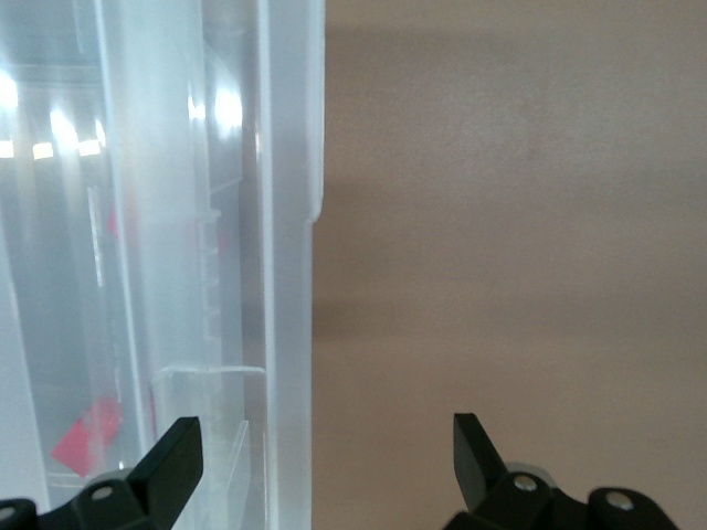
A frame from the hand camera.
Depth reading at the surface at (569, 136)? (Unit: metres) 0.28
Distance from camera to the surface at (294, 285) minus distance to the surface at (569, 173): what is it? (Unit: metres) -0.15
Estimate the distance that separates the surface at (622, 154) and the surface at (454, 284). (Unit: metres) 0.14
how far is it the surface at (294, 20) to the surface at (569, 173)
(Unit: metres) 0.23
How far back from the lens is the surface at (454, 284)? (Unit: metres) 0.31
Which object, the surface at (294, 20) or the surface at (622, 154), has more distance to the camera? surface at (622, 154)
